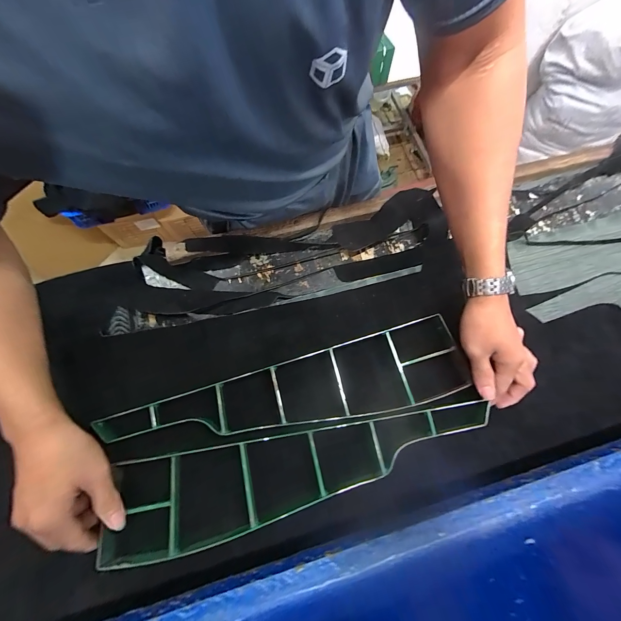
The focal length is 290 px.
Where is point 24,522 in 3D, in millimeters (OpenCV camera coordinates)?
(-283, 210, 283)

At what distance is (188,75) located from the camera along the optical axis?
0.575 feet

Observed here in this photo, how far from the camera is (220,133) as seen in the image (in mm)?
219

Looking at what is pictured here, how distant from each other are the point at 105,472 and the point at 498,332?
479 millimetres

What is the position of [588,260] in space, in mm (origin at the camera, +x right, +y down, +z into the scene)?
(452, -82, 466)

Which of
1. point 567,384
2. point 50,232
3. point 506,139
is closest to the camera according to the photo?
point 506,139

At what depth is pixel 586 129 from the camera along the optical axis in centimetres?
112.0

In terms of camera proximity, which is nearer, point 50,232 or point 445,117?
point 445,117

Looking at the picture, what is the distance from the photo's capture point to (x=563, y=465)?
0.291 meters

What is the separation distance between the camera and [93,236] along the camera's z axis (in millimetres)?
1485

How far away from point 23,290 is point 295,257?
1.163 ft

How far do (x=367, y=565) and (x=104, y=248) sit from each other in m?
1.783

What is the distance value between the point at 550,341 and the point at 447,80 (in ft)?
1.269

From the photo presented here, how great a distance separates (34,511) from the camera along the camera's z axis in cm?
28.2

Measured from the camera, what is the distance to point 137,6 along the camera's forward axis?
143 millimetres

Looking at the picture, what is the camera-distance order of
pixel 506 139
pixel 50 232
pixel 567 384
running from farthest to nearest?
1. pixel 50 232
2. pixel 567 384
3. pixel 506 139

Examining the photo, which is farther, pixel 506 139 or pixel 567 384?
pixel 567 384

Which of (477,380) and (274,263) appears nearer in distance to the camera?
(477,380)

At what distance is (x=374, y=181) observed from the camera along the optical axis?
1.836ft

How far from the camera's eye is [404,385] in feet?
1.251

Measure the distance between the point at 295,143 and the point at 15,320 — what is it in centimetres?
36.1

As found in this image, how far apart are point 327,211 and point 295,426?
0.347 m

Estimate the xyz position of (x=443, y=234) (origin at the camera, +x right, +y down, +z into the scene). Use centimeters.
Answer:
(23.1, -13.2, 49.9)
